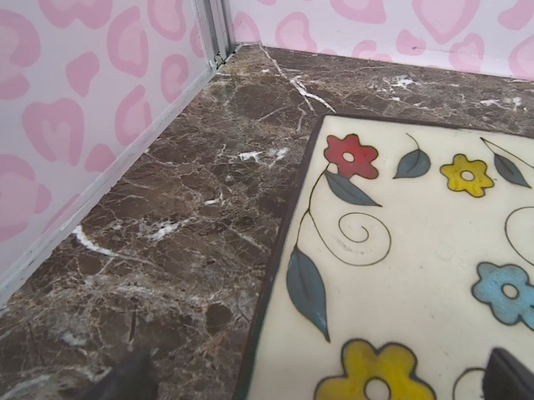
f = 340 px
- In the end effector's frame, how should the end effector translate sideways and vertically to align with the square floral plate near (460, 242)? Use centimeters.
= right by 8.5, then down by 3.6
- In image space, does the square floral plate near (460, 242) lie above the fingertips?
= yes
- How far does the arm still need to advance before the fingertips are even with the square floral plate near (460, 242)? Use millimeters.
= 97
